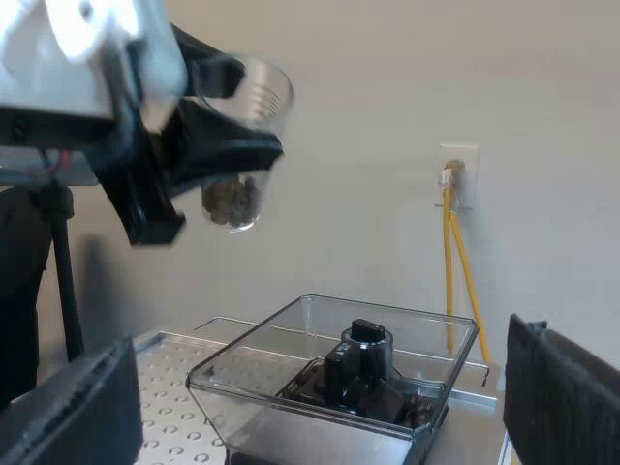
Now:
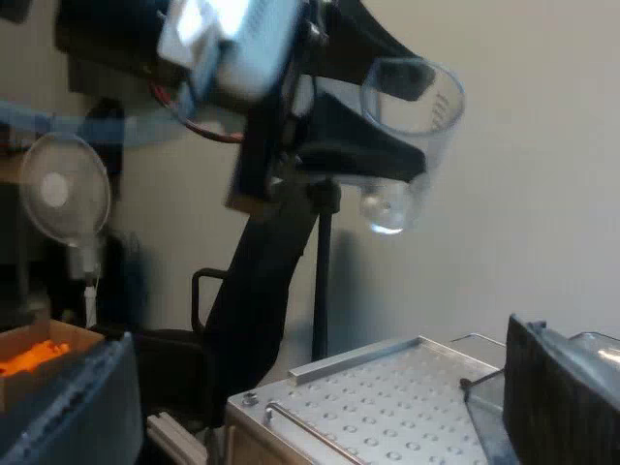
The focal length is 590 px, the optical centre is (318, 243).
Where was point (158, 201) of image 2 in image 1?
out of view
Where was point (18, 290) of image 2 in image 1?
out of view
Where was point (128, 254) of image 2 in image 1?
out of view
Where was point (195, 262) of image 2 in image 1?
out of view
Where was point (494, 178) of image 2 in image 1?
hidden
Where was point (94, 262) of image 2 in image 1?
out of view
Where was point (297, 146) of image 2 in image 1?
moved
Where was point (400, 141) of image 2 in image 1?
moved
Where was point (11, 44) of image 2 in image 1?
out of view
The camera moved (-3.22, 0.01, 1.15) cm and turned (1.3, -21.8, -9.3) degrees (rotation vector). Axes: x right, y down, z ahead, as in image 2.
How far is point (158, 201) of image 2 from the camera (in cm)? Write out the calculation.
In image 1: out of view, so can't triangulate
Estimated depth ~ 173.6 cm
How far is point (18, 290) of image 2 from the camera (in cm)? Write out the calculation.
In image 1: out of view, so can't triangulate
Estimated depth ~ 158.8 cm
